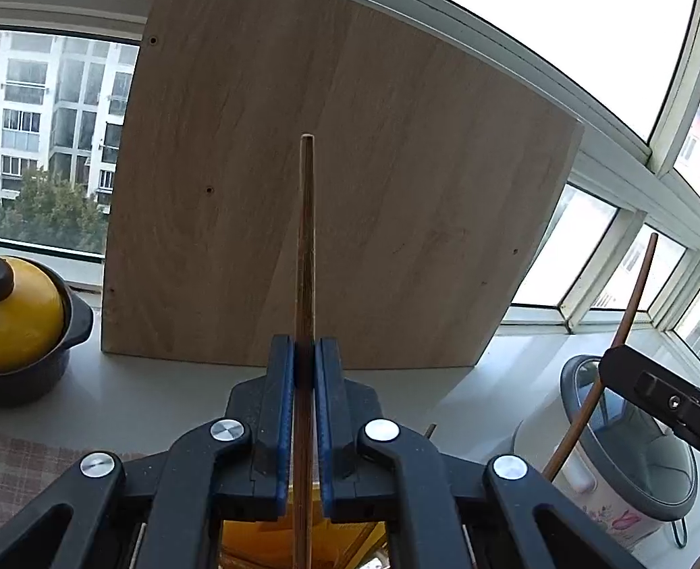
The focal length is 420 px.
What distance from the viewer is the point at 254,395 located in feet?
0.31

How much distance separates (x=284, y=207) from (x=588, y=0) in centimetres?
54.0

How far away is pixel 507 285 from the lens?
57.9 centimetres

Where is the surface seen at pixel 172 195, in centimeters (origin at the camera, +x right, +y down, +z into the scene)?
(-15.5, -7.7, 33.6)

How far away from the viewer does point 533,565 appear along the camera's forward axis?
0.164 feet

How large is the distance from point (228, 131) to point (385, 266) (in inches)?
9.02

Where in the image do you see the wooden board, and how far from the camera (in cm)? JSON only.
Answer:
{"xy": [367, 169], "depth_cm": 39.1}

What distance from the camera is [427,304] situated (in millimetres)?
530

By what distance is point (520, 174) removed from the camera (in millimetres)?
466

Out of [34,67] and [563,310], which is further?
[563,310]

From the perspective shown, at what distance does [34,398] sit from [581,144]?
2.440ft

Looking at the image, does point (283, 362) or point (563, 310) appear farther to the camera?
point (563, 310)

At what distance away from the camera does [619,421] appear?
430 mm

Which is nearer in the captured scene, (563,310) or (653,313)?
(563,310)

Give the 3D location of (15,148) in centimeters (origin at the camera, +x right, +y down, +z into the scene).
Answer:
(-37.2, -14.5, 33.6)

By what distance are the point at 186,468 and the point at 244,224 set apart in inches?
12.98

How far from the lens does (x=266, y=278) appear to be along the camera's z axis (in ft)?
1.37

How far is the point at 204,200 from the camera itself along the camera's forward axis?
349mm
